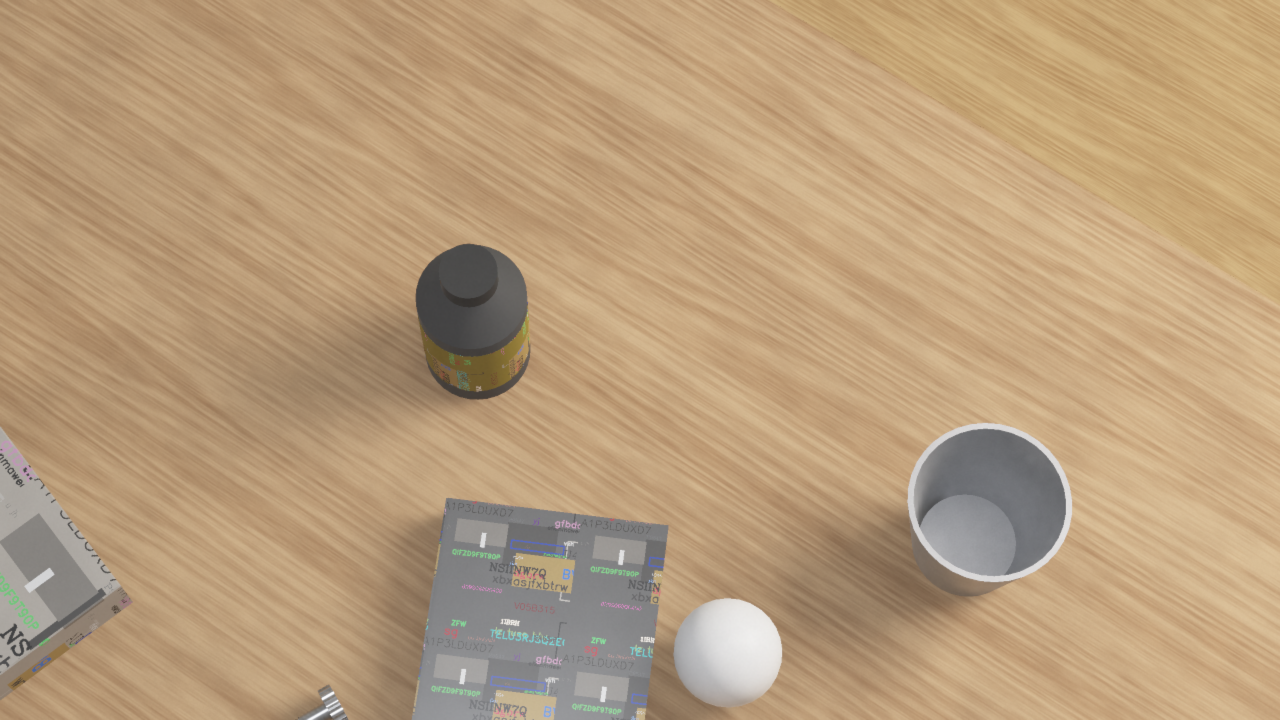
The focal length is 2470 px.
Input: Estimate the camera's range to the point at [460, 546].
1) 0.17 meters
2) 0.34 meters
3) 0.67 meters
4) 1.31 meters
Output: 4) 1.31 meters
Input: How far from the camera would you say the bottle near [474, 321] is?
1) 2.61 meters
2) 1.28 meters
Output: 2) 1.28 meters
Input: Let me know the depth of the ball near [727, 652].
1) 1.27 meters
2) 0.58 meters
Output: 1) 1.27 meters
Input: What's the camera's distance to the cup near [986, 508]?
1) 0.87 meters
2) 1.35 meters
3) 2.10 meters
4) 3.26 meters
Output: 2) 1.35 meters
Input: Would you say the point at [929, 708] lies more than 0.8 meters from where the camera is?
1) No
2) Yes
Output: 2) Yes
